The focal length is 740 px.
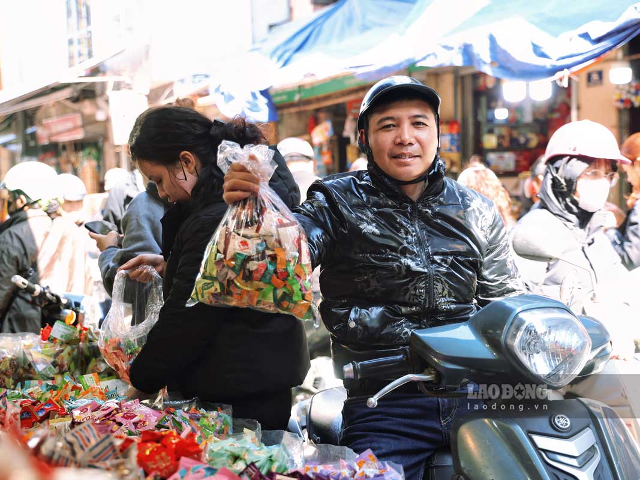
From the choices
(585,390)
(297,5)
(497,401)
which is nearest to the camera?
(497,401)

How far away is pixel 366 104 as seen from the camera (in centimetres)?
245

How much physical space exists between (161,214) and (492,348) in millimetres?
2973

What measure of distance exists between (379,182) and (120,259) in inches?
80.7

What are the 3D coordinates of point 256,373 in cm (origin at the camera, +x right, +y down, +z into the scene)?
(-22, 47, 258)

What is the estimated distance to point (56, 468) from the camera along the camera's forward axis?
4.22ft

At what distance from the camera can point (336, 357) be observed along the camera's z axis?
244cm

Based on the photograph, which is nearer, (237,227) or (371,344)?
(237,227)

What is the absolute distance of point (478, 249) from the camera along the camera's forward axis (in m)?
2.46

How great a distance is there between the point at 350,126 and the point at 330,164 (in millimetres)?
1540

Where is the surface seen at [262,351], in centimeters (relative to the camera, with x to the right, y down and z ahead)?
(-20, 39, 258)

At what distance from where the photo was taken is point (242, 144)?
2.67 meters

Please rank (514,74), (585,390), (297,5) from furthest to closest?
(297,5) > (514,74) > (585,390)

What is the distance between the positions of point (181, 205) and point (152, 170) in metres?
0.17

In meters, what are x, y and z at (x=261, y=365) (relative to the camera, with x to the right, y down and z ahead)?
(-0.20, 0.44, 2.58)

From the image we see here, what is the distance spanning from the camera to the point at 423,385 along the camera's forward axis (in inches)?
69.9

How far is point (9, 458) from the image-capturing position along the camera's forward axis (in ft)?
3.71

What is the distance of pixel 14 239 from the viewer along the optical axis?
514 centimetres

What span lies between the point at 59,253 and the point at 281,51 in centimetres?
465

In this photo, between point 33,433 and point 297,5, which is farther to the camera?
point 297,5

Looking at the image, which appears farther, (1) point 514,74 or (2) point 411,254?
(1) point 514,74

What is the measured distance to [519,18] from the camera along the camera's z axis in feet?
19.8

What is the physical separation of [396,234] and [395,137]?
33 cm
